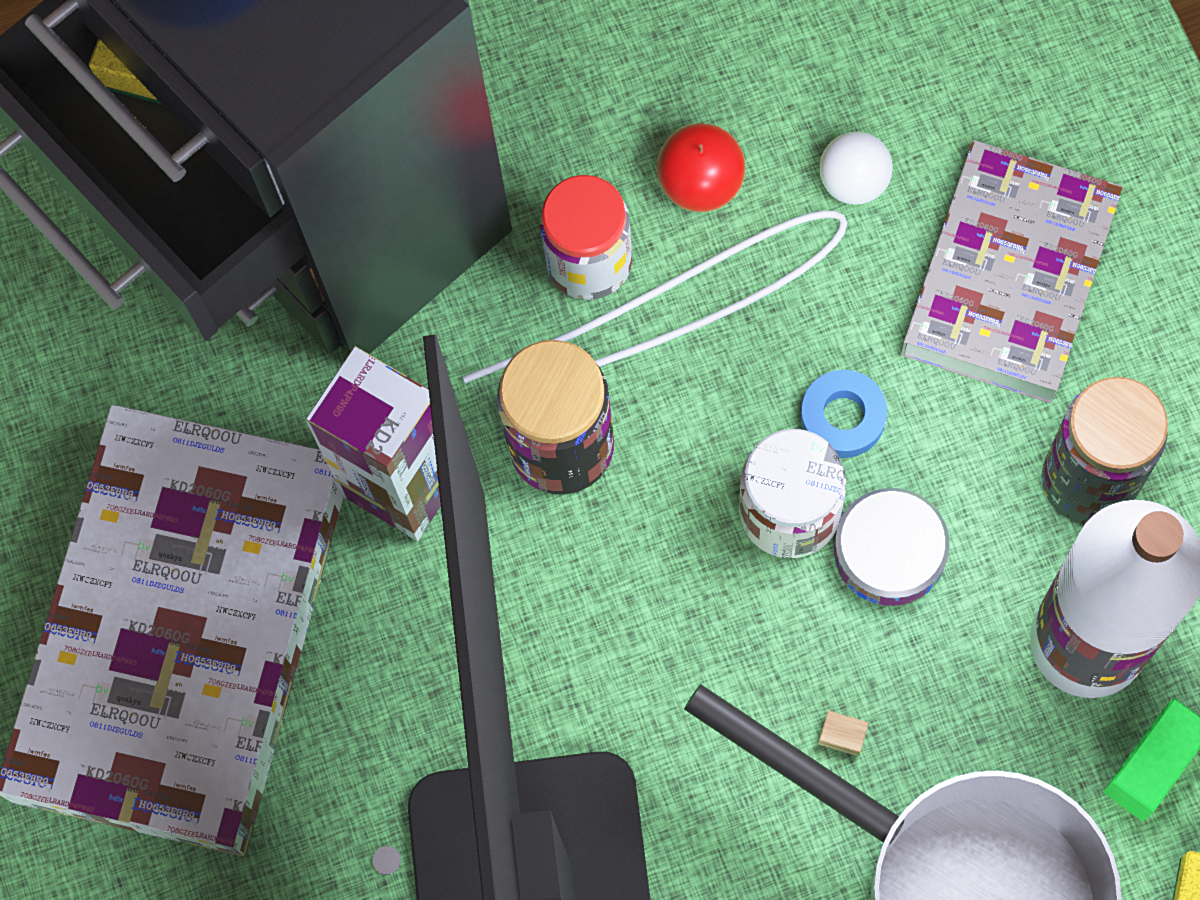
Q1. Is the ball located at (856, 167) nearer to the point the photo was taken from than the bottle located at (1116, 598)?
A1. no

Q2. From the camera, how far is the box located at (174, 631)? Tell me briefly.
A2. Maybe 1.89m.

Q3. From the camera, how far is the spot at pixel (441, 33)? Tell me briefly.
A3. Somewhere near 1.65m.

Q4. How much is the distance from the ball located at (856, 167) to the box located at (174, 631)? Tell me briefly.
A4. About 0.63m.

